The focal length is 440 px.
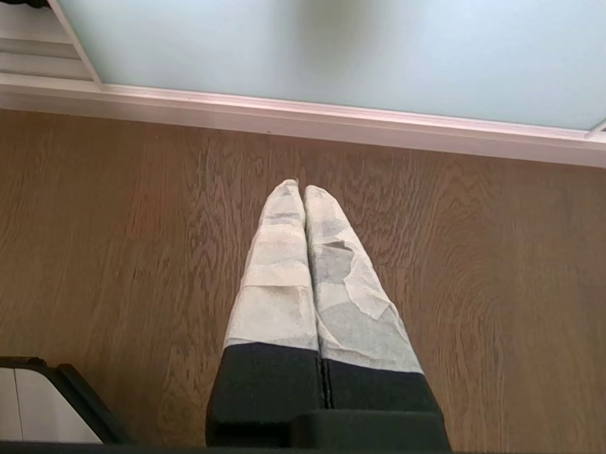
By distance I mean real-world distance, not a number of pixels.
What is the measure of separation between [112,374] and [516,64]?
769 mm

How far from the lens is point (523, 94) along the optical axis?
27.84 inches

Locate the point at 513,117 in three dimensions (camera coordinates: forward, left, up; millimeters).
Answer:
(769, -352, 184)

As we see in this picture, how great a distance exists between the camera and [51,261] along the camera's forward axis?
2.351 ft

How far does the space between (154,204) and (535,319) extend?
2.323 feet

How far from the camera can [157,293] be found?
0.73 m

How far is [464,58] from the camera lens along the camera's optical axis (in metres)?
0.64

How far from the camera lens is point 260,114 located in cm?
78.6

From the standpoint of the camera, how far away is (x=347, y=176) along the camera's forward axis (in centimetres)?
83.1

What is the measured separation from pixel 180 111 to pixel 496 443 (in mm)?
779

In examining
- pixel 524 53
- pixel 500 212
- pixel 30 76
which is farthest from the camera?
pixel 500 212

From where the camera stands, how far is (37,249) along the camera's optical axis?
0.72 meters

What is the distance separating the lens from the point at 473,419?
2.445 ft

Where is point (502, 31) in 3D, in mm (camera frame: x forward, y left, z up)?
(584, -256, 252)

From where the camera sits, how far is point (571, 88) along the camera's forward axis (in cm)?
68.9

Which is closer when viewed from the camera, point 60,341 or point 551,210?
point 60,341

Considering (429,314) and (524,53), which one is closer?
(524,53)

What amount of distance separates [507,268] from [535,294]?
0.07 metres

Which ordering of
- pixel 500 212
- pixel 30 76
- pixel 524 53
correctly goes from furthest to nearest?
pixel 500 212 → pixel 30 76 → pixel 524 53

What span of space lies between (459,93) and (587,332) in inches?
19.00

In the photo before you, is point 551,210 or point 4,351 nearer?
point 4,351

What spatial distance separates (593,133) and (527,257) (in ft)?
0.78

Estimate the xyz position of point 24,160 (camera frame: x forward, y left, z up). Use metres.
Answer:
(0.762, 0.519, 0.125)
